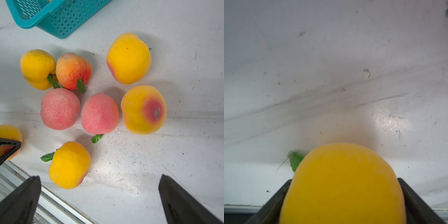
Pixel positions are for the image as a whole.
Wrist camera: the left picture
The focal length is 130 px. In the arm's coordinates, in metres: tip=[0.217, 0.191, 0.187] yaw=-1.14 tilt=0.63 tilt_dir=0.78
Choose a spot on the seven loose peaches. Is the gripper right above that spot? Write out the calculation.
Seven loose peaches: at (99, 114)
Spot straight below the gripper: (120, 149)
Offset right in the picture ≈ -0.027 m
Offset up in the picture ≈ 0.060 m
Picture right, in the arm's axes = (cos(yaw), sin(yaw)) = (cos(-1.14), sin(-1.14)) = (0.418, -0.909)
Picture up, in the arm's axes = (-sin(yaw), cos(yaw)) = (0.909, 0.418)
Move = offset right × picture right + offset up × picture up = -0.027 × (0.418, -0.909) + 0.060 × (0.909, 0.418) = (0.043, 0.050) m
New position = tip + move = (0.217, 0.191) + (0.043, 0.050) = (0.260, 0.241) m
Distance to move = √(0.043² + 0.050²) = 0.066 m
Lined up (within 0.02 m)? 0.066 ≥ 0.02, so no
